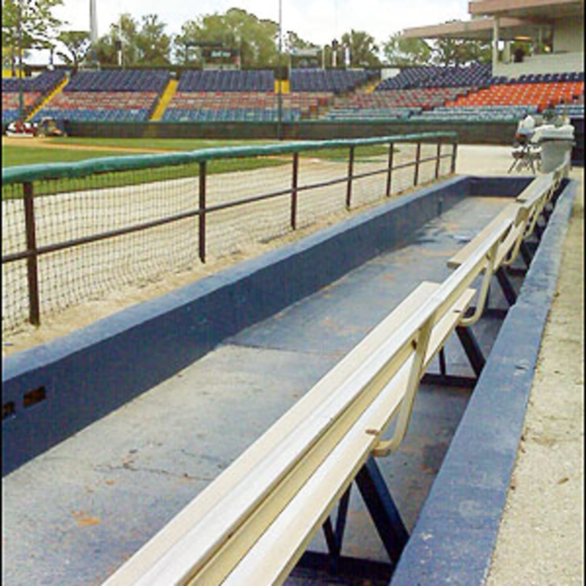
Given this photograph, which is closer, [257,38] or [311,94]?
[257,38]

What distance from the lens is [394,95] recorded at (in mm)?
40531

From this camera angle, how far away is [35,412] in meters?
3.28

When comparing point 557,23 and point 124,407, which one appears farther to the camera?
point 557,23

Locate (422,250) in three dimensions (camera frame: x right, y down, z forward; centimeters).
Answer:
(133, -44, 864)

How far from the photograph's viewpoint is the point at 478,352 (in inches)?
163

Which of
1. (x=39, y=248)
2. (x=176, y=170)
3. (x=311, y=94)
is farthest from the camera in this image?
(x=311, y=94)

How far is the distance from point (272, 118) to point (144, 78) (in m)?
14.7

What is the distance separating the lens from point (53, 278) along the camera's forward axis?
19.3 feet

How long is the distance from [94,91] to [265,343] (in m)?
44.1

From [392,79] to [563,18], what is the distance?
39.3 meters

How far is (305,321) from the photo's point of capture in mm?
5574

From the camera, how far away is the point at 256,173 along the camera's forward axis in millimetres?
14406

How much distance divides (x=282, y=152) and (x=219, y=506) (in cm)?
564

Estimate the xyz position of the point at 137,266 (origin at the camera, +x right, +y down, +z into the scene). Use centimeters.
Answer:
(-118, -20, 635)

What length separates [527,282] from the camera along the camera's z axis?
4684mm

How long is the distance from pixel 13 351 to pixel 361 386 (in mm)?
2377

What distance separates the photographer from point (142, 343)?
158 inches

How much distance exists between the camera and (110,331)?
3.76m

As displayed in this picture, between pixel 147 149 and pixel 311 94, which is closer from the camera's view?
pixel 147 149

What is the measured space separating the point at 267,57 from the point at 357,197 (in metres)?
49.7

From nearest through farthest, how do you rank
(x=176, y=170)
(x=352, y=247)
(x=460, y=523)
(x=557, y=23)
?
1. (x=460, y=523)
2. (x=352, y=247)
3. (x=557, y=23)
4. (x=176, y=170)

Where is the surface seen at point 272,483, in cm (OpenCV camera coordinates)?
(-3, 30, 133)
